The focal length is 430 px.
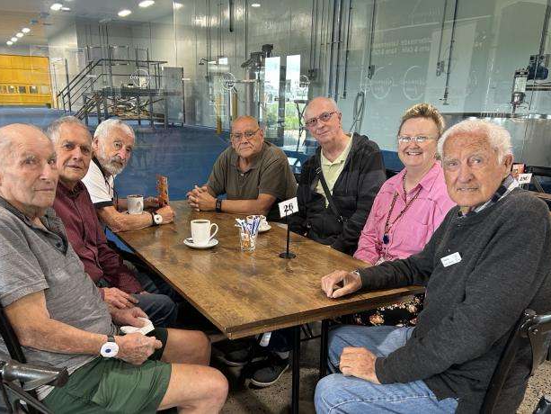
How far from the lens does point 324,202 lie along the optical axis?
2.57 meters

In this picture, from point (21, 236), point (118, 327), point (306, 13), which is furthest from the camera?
point (306, 13)

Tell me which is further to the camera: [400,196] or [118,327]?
[400,196]

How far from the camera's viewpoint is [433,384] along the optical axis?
4.13 ft

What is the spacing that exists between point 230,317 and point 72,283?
1.66 ft

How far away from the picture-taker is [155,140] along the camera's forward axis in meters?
4.03

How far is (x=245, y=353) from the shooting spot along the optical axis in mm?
2317

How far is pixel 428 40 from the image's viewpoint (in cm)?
550

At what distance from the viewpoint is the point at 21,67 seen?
119 inches

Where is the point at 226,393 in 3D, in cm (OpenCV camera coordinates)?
(-17, 62, 142)

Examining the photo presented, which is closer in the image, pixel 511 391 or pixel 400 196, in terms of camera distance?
pixel 511 391

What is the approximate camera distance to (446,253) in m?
1.36

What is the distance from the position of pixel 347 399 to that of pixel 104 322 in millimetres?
814

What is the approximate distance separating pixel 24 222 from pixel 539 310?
1.44 metres

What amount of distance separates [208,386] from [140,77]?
311 cm

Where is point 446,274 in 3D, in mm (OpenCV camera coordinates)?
(520, 207, 1334)

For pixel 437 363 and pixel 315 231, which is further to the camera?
pixel 315 231

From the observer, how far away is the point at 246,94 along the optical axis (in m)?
5.26

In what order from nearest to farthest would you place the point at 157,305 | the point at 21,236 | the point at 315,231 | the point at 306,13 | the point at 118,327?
the point at 21,236 → the point at 118,327 → the point at 157,305 → the point at 315,231 → the point at 306,13

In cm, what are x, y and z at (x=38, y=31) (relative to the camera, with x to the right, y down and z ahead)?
(-176, -131, 308)

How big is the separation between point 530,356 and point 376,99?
17.0 ft

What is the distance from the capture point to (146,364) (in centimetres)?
136

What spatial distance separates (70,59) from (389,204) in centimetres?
271
